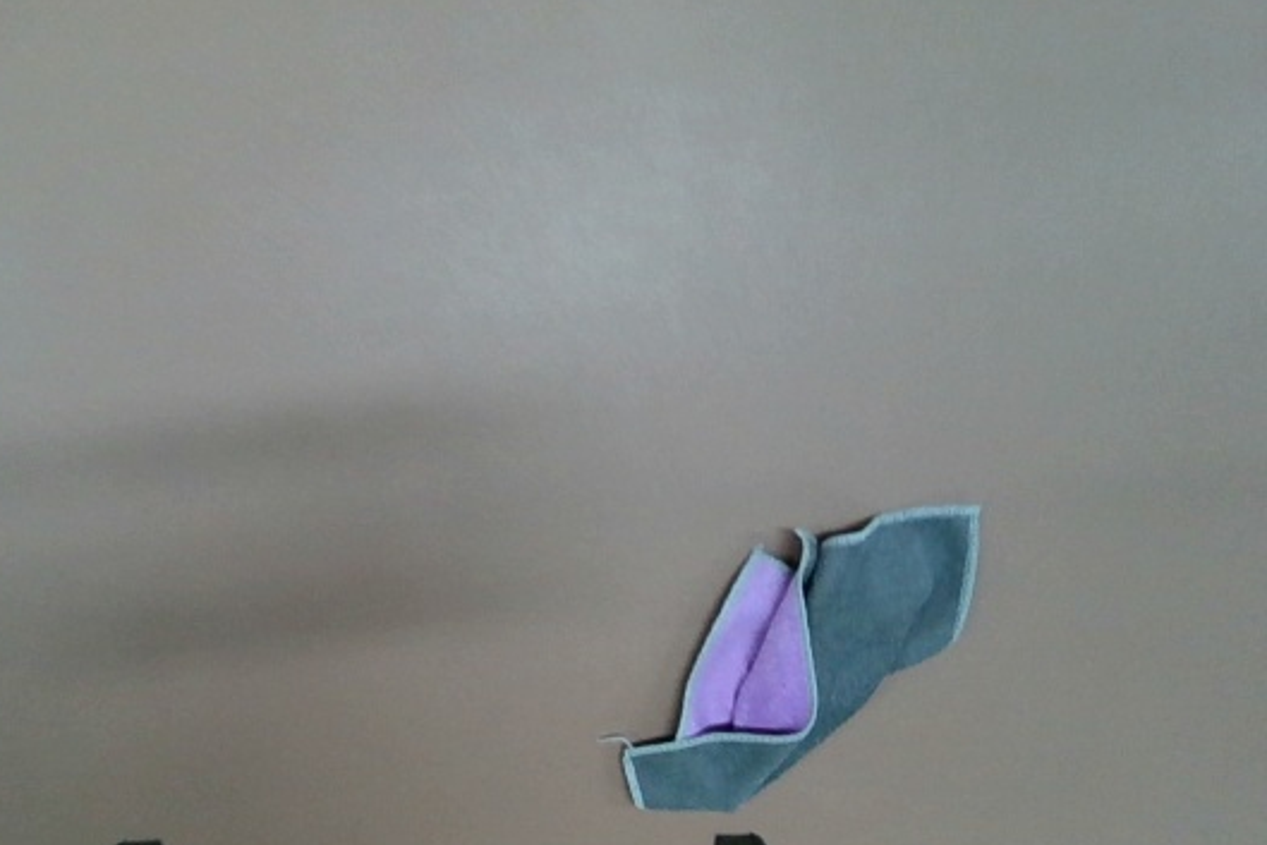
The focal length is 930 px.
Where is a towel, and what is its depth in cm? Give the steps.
Location: (827, 647)
Edges: (622, 777), (972, 505)
Apparent size = sqrt((972 - 622)**2 + (777 - 505)**2) = 443 px
Physical size ~ 27.6 cm
Distance from the camera = focal length * physical size / apparent size = 930 * 27.6 / 443 = 57.9 cm
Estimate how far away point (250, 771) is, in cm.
57.7
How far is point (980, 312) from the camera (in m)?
0.55
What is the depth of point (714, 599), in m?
0.58
